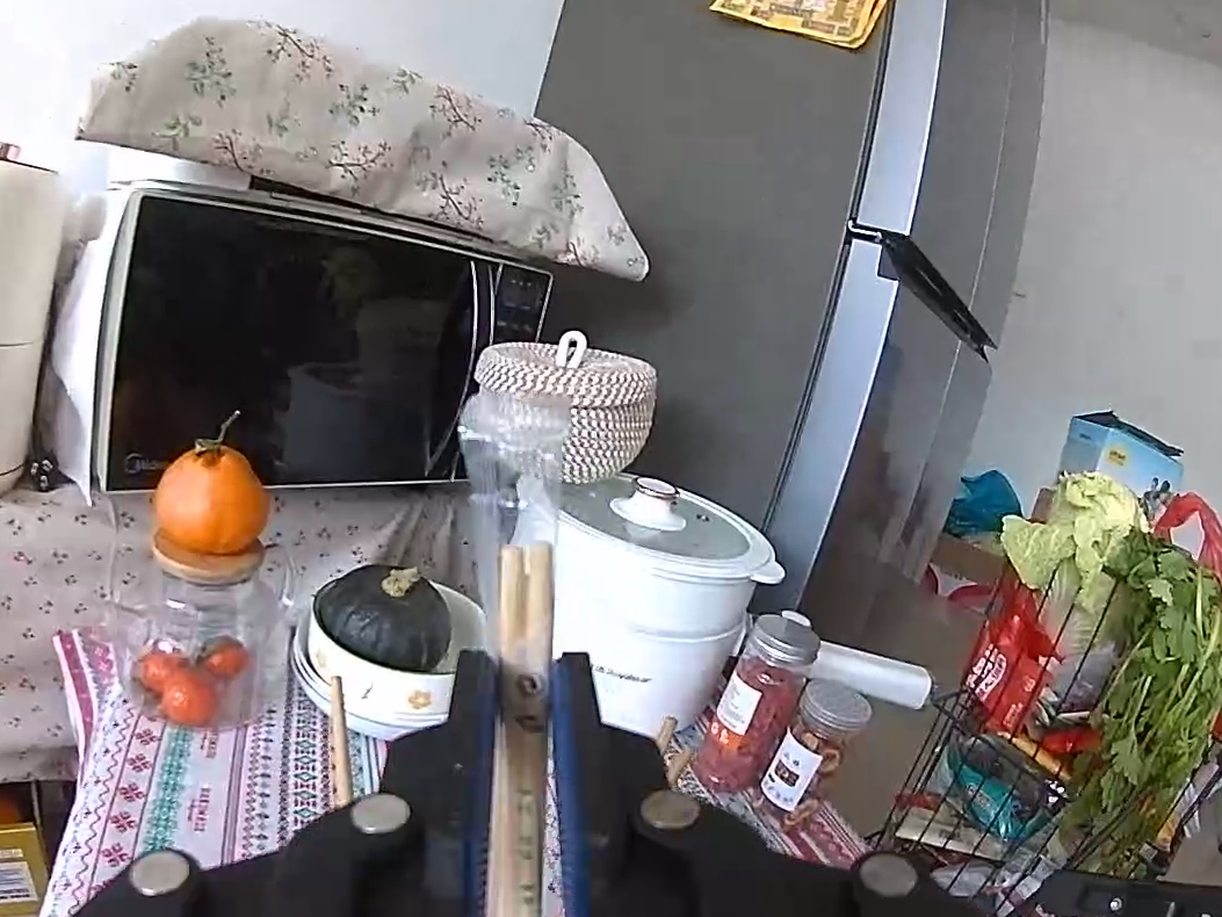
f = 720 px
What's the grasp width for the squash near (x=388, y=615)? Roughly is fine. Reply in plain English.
The physical width of the squash near (x=388, y=615) comes out to 11 cm.
